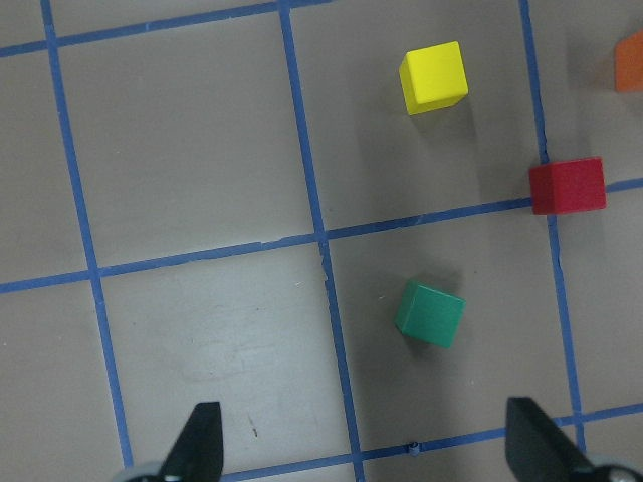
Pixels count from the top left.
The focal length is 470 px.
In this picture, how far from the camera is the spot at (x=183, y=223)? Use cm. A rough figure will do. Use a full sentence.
The distance from the camera to the spot at (x=183, y=223) is 48 centimetres.
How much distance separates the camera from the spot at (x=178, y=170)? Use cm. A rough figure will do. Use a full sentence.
From where the picture was taken, the spot at (x=178, y=170) is about 48 centimetres away.
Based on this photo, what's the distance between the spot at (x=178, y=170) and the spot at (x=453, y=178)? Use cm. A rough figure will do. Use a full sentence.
Taking depth into account, the spot at (x=178, y=170) and the spot at (x=453, y=178) are 29 centimetres apart.
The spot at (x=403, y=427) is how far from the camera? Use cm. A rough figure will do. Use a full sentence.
Measured from the camera, the spot at (x=403, y=427) is 50 centimetres away.
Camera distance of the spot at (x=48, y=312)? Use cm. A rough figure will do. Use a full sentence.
The distance between the lens and the spot at (x=48, y=312) is 49 centimetres.
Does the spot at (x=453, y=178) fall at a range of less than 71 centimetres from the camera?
Yes
